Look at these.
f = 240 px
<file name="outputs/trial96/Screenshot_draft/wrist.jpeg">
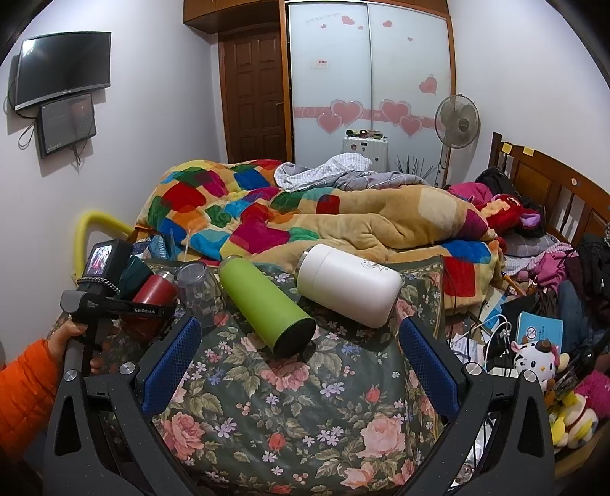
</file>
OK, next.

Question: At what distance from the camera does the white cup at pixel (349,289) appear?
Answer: 0.287 metres

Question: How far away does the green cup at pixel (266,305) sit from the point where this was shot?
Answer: 0.286 metres

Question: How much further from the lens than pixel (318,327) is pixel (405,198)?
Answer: 0.297 metres

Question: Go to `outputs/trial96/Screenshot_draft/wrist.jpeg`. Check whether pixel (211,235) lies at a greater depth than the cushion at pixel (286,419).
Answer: yes

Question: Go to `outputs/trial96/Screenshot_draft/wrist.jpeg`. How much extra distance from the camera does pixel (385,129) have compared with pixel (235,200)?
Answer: 0.855 metres

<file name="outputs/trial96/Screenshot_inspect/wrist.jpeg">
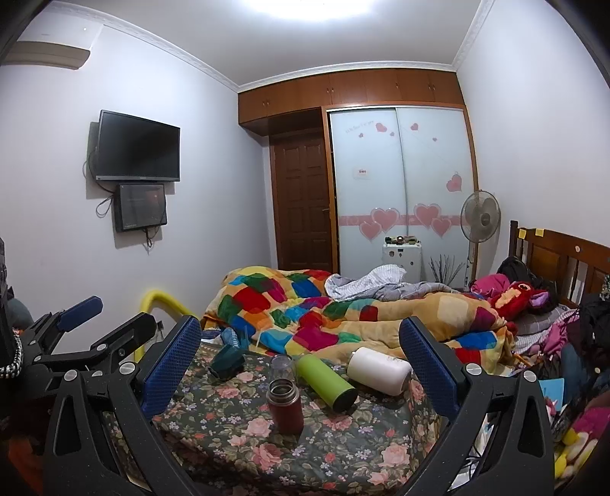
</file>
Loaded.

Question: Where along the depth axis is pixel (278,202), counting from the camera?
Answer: 3.156 metres

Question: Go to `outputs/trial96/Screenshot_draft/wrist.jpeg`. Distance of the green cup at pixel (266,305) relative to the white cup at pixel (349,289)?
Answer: 0.104 metres

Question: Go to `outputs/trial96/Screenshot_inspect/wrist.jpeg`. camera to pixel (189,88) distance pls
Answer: 1.586 metres

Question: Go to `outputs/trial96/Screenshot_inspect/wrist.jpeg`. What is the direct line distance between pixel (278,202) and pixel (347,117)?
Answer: 1.480 metres

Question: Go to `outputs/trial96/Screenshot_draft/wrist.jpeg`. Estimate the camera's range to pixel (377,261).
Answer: 0.566 metres

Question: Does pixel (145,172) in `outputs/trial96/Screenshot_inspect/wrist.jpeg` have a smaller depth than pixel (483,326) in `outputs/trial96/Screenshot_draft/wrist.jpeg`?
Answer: no

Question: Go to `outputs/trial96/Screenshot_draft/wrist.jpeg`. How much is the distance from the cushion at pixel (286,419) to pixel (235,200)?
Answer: 0.859 metres

